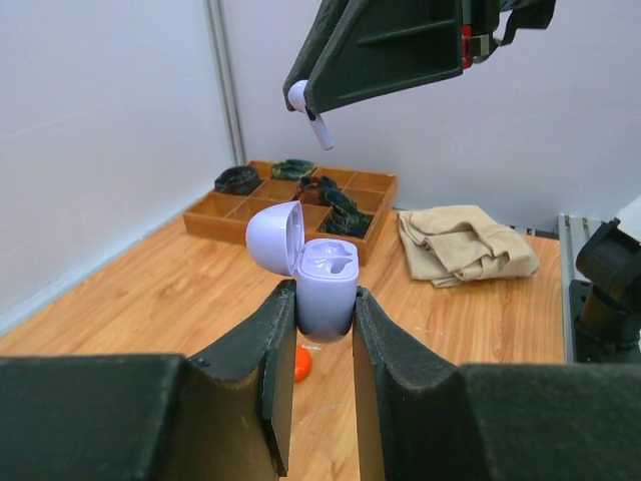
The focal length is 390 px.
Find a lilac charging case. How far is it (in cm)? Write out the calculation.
Pixel: (324, 265)
Endpoints: (273, 205), (351, 324)
Size in pixels = sqrt((351 - 273)^2 + (324 - 205)^2) = 142 px
Real size ≈ 4.7 cm
Distance = focal length * real size / size in pixels = 390 * 4.7 / 142 = 12.9 cm
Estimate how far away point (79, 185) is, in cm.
64.1
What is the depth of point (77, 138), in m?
0.62
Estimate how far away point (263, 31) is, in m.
0.80
